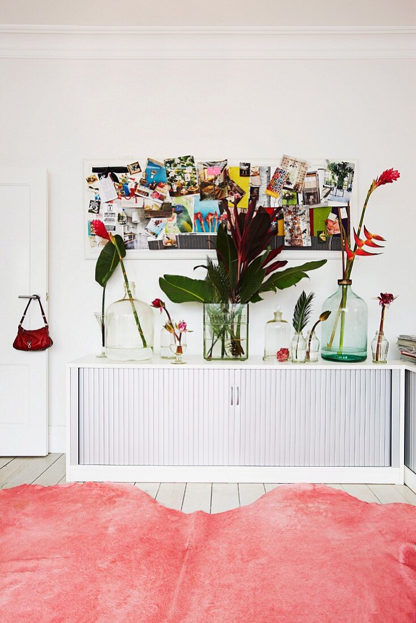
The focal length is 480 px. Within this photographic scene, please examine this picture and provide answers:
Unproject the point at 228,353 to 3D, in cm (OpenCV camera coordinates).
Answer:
(11, 24, 275)

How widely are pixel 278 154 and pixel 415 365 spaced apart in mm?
1538

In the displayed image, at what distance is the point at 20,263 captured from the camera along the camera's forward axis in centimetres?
309

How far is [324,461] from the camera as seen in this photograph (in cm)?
259

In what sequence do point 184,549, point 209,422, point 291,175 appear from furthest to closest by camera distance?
point 291,175
point 209,422
point 184,549

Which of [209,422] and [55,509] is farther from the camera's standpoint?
[209,422]

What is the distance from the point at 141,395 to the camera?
8.61 ft

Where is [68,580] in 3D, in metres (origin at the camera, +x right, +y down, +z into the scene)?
(-0.46, 0.88, 1.58)

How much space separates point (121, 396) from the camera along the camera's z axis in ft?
8.63

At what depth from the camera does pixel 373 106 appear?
3.10m

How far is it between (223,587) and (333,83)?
2918mm

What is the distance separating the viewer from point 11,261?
3.09 meters

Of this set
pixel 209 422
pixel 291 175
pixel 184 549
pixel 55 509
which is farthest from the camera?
pixel 291 175

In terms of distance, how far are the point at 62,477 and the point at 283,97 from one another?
267 cm

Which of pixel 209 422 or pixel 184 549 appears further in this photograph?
pixel 209 422

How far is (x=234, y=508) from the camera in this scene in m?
2.25

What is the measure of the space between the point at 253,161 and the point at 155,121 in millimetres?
680

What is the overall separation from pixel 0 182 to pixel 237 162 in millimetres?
1521

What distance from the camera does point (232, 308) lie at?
271cm

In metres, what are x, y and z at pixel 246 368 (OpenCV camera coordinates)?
(0.21, 0.31, 2.59)

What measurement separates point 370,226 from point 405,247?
0.26 meters

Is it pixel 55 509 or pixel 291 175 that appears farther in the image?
pixel 291 175

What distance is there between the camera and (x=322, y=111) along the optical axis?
3100 millimetres
